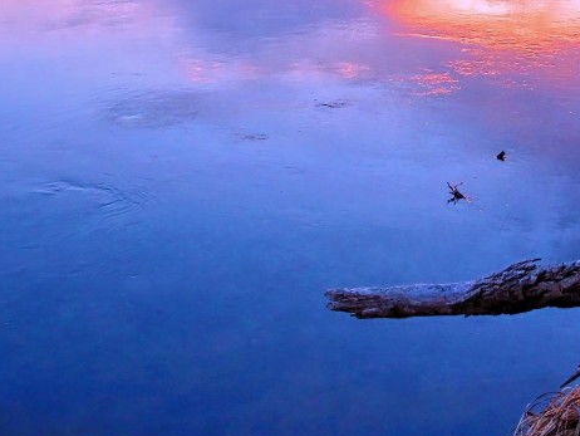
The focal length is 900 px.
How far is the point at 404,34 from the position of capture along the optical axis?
34.6 ft

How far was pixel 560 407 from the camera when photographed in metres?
3.08

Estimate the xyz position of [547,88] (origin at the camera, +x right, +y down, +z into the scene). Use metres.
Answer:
(2.42, -1.21, 8.15)

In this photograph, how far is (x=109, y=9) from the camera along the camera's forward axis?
12.0 meters

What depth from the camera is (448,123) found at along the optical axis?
721 centimetres

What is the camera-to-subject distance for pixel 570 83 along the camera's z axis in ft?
27.3

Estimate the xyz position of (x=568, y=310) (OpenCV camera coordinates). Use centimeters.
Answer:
(144, 48, 458)

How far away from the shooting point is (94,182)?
6131mm

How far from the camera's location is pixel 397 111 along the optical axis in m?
7.55

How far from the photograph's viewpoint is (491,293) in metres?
3.32

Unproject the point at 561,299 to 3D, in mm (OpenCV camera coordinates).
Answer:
(1005, 303, 3273)

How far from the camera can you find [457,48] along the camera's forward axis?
32.2 feet
